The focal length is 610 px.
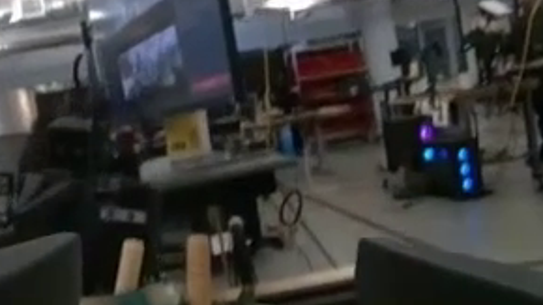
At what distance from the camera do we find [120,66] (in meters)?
1.389

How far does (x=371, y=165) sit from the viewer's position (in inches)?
236.43

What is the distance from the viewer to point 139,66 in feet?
4.261

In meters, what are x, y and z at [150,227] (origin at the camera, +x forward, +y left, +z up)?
(0.547, 0.112, -0.069)

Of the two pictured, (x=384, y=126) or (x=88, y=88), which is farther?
(x=384, y=126)

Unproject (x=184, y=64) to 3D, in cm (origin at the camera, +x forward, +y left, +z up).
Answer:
(111.1, 16.3, 16.2)

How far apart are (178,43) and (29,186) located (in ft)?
2.117

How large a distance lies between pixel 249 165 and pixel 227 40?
304 millimetres

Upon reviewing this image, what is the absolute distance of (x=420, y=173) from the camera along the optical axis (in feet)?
18.146

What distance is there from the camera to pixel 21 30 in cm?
479.8

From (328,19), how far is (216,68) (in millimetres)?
4725

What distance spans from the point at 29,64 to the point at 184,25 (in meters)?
4.231

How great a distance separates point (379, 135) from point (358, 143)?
0.657ft

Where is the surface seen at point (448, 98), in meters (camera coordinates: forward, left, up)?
(5.522, -1.473, 0.463)

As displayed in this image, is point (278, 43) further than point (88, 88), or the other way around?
point (278, 43)

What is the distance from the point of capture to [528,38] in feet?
16.755

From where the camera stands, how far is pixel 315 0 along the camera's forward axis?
5518 mm

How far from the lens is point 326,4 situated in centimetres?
555.8

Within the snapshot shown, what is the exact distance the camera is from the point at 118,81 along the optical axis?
1.421m

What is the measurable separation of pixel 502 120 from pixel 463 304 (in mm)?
6089
